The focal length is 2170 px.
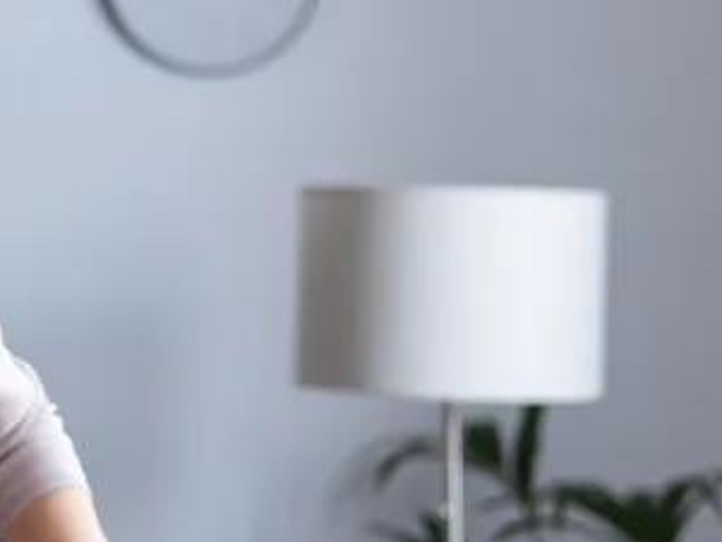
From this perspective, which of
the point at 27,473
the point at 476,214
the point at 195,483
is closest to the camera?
the point at 27,473

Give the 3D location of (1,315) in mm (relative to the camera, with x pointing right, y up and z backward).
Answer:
(-572, -72, -3431)

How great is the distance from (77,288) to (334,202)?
28.3 inches

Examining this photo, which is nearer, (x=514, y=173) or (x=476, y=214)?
(x=476, y=214)

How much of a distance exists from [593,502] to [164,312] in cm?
77

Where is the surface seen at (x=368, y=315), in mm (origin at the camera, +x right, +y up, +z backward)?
(8, -57, -2838)

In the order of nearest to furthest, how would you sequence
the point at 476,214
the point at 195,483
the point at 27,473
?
the point at 27,473 < the point at 476,214 < the point at 195,483

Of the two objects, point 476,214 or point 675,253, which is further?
point 675,253

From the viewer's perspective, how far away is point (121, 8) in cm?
344

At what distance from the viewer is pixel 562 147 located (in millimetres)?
3601

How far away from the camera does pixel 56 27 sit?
3444mm

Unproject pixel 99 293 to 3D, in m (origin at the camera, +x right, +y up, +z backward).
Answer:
(-0.42, -0.04, -3.46)

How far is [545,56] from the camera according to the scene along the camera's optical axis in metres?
3.59

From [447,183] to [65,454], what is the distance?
7.43ft

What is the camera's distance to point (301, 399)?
11.6ft

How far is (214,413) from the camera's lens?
3.50m

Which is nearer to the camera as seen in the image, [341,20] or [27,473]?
[27,473]

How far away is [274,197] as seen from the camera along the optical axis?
11.5 feet

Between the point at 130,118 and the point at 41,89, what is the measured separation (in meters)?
0.15

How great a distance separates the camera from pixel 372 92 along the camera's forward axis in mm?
3535

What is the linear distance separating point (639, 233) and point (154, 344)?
32.0 inches

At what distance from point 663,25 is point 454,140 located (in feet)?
1.29

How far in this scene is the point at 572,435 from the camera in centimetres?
361
